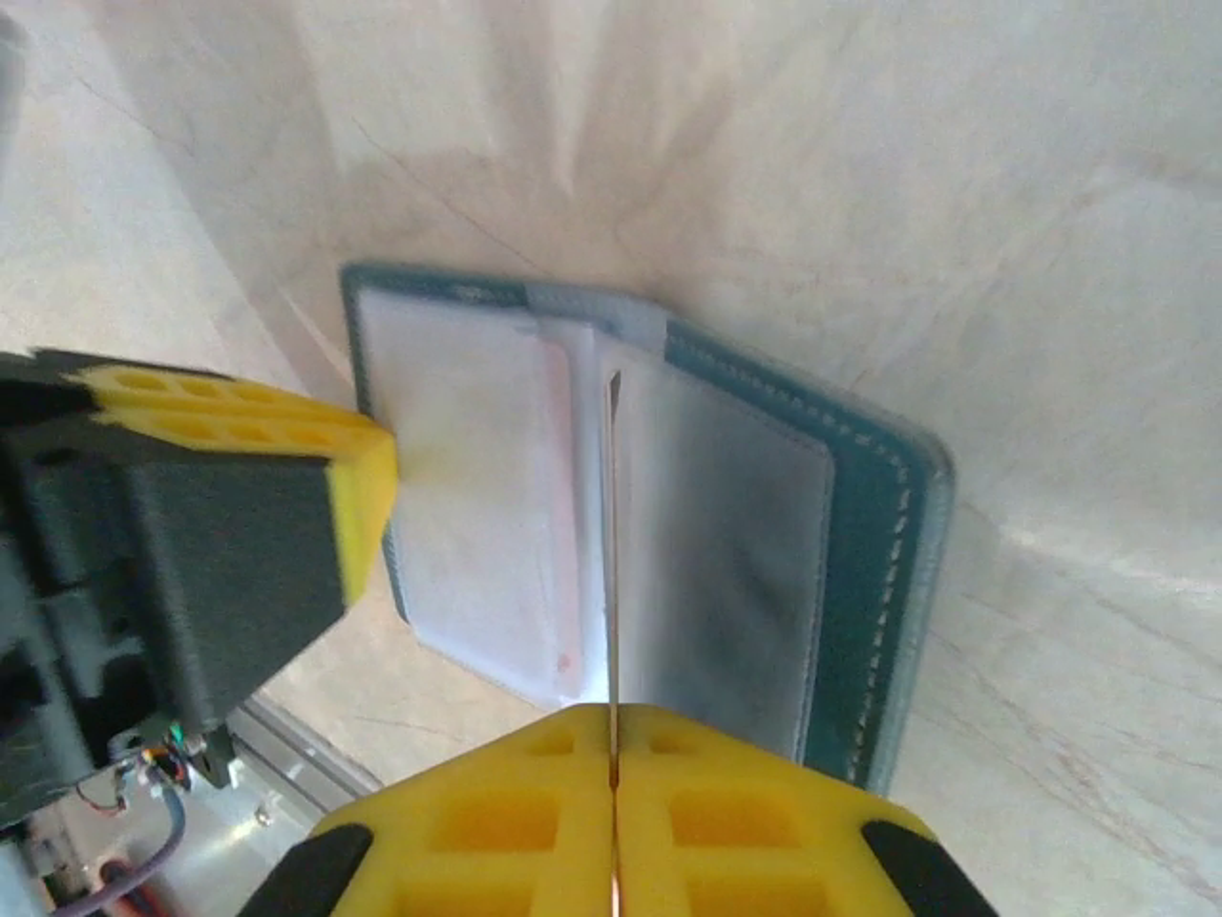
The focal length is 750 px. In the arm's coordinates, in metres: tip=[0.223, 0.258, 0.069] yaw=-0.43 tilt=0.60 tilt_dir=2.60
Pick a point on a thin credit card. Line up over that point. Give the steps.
Thin credit card: at (613, 556)
Spot straight below the gripper: (768, 574)
Offset right in the image ~ -0.032 m
Offset up in the image ~ -0.007 m (measured parallel to the ground, though from here the point appears above the landing spot)
Image right, in the arm's axes = (cos(yaw), sin(yaw)) = (cos(-0.43), sin(-0.43)) = (0.909, -0.417)
Image up, in the arm's axes = (-sin(yaw), cos(yaw)) = (0.417, 0.909)
Move = offset right * image right + offset up * image up = -0.032 * (0.909, -0.417) + (-0.007) * (0.417, 0.909) = (-0.032, 0.007) m
New position = tip + move = (0.223, 0.258) + (-0.032, 0.007) = (0.191, 0.265) m
Length of the move = sqrt((-0.032)**2 + 0.007**2) = 0.033 m
Already lined up (within 0.02 m)? 0.033 >= 0.02, so no
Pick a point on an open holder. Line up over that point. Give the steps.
Open holder: at (867, 556)
Spot straight below the gripper: (768, 574)
Offset right in the image ~ 0.016 m
Offset up in the image ~ 0.008 m
Image right, in the arm's axes = (cos(yaw), sin(yaw)) = (cos(-0.43), sin(-0.43)) = (0.909, -0.417)
Image up, in the arm's axes = (-sin(yaw), cos(yaw)) = (0.417, 0.909)
Move = offset right * image right + offset up * image up = 0.016 * (0.909, -0.417) + 0.008 * (0.417, 0.909) = (0.018, 0.001) m
New position = tip + move = (0.223, 0.258) + (0.018, 0.001) = (0.241, 0.259) m
Length of the move = sqrt(0.018**2 + 0.001**2) = 0.018 m
Already lined up (within 0.02 m)? 0.018 < 0.02, so yes
